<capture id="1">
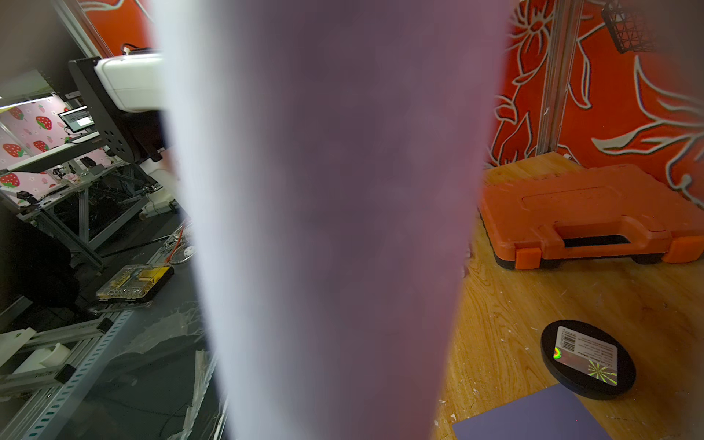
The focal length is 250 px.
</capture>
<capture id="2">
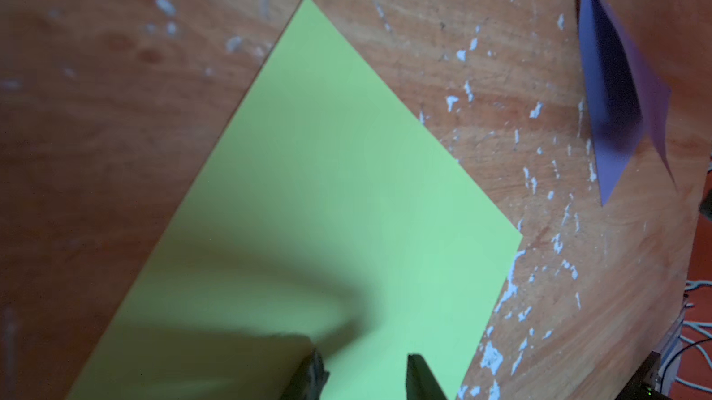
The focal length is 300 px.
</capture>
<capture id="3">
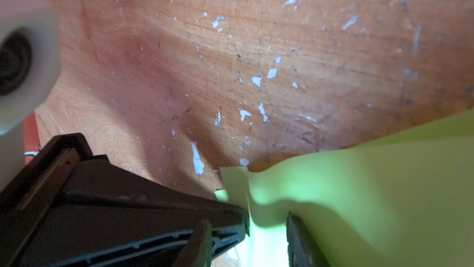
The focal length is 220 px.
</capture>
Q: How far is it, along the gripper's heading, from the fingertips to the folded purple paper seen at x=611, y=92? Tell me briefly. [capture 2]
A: Roughly 14.3 cm.
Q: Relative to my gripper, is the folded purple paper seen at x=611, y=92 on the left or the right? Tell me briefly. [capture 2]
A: I'm going with right.
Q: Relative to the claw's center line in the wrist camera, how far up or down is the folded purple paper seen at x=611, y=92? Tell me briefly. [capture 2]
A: Offset is 5.8 cm up.
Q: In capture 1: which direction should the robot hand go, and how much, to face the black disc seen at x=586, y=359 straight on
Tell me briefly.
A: I'd say 28.8 cm to the right and 18.8 cm down.
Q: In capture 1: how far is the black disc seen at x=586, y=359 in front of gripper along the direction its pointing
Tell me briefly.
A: 13.1 cm.
